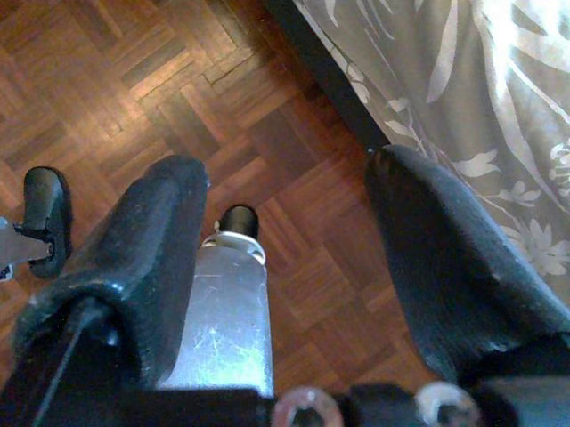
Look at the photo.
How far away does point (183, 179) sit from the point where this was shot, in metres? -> 0.076 m
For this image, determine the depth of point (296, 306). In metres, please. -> 0.702 m
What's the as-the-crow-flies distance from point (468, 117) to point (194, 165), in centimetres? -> 29.7 cm
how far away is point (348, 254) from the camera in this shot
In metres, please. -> 0.688 m
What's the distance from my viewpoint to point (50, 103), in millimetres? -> 623 mm
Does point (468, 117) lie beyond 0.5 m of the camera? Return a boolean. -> false
